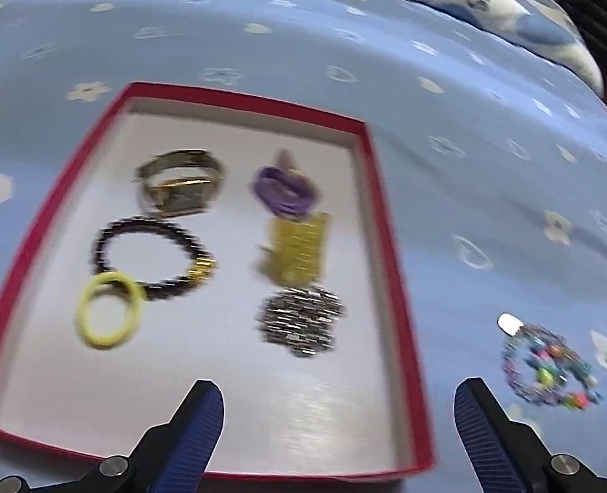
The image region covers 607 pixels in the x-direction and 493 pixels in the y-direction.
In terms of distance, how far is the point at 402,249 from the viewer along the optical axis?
28.7 centimetres

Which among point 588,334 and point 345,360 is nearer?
point 345,360

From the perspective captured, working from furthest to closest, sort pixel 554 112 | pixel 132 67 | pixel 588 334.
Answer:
pixel 554 112
pixel 132 67
pixel 588 334

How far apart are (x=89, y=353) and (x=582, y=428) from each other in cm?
31.6

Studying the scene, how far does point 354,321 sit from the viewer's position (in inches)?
9.24

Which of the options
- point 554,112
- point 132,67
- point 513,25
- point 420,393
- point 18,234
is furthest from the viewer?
point 513,25

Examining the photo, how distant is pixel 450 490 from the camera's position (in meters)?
0.17

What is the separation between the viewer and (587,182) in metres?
0.48

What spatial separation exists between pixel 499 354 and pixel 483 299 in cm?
4.7

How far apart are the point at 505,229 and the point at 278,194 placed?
0.21 meters

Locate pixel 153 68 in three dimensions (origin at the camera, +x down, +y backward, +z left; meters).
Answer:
(-0.191, -0.378, 0.162)

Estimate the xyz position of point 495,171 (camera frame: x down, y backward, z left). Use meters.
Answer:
(-0.087, -0.406, -0.211)

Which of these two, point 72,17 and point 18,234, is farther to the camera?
point 72,17

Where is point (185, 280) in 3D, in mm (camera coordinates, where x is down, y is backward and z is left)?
(19, -220, 66)

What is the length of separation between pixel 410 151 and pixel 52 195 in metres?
0.31

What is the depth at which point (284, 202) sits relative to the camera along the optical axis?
0.28 metres

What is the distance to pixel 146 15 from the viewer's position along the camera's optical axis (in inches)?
18.26

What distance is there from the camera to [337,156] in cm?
34.3

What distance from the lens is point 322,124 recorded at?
0.34m

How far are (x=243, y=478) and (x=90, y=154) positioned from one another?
235 millimetres

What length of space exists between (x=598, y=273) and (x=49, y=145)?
533 mm

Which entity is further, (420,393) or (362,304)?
(362,304)

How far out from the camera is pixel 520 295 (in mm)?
285
